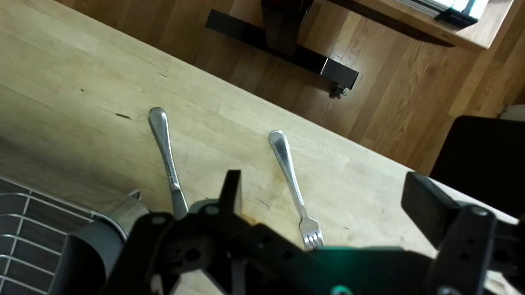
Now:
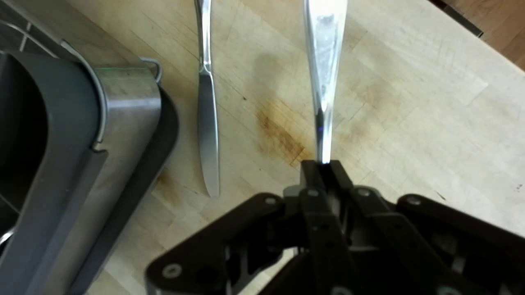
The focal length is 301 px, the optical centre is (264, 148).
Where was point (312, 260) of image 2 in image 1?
on the gripper
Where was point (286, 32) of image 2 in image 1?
[225, 151]
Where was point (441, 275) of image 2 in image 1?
on the gripper
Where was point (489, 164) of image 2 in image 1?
[365, 202]
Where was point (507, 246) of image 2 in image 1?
on the gripper
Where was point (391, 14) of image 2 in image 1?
[286, 130]
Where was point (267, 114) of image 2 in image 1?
hidden
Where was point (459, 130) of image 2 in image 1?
[343, 187]
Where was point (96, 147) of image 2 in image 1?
hidden
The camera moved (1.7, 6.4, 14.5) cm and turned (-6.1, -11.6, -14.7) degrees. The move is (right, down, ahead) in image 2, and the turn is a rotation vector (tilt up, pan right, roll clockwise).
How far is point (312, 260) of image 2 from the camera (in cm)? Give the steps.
In image 1: it moves with the camera, so can't triangulate
Depth by eye ≈ 8.2 cm
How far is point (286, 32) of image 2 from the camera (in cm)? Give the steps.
In image 1: (225, 151)
Lens distortion: small
Corrected for the turn = (225, 151) rotated by (6.1, 11.6, 14.7) degrees = (290, 117)
Disparity in y = 117 - 32 = 85 px
Pixels from centre = 117 - 148 = -31 px
Depth = (focal length * move down - pixels from centre * move ahead) / disparity = (301 * 6.4 - (-31) * 14.5) / 85 = (1926.4 - (-449.5)) / 85 = 2375.9 / 85 = 28.0 cm
